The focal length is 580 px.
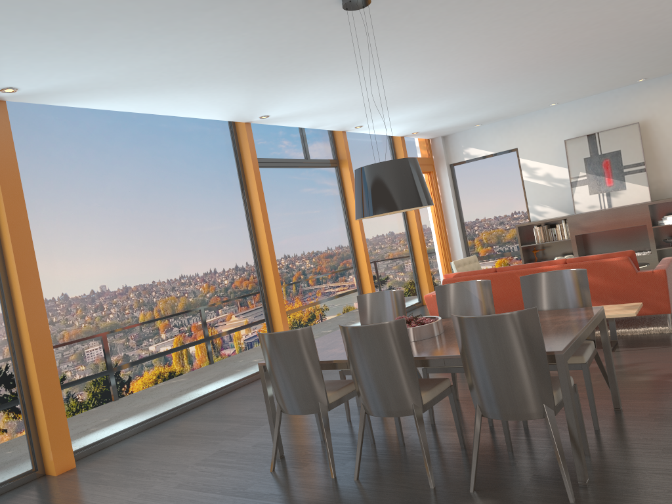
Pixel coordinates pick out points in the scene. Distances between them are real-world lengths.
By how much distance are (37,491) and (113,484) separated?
2.25 feet

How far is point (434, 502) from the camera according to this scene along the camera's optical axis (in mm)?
3136

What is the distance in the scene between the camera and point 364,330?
11.2 feet

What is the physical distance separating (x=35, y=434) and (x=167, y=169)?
2955mm

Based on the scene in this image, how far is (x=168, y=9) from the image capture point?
3.75m

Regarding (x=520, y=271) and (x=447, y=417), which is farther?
(x=520, y=271)

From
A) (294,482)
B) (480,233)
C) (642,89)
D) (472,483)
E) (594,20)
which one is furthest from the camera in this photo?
(480,233)

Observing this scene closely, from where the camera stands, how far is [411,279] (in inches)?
421

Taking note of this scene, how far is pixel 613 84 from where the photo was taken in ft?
30.9

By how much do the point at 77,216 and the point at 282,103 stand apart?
2.57m

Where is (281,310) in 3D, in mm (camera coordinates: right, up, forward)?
(-684, -798, 7351)

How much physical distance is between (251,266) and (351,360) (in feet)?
12.9

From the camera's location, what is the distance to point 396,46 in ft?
17.7

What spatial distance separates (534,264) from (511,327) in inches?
142

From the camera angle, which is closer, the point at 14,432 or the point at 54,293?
the point at 14,432

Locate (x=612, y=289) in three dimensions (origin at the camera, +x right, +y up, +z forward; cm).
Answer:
(279, -43, 587)

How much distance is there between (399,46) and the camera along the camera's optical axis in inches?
213

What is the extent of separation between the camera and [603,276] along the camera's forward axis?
5.88m

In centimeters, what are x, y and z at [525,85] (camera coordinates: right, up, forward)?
(269, 228, 824)

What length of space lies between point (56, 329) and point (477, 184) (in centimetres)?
854

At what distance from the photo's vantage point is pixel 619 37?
6568 millimetres

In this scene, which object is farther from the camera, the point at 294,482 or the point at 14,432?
the point at 14,432

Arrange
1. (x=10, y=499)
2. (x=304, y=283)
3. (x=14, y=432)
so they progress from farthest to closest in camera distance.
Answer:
(x=304, y=283) → (x=14, y=432) → (x=10, y=499)
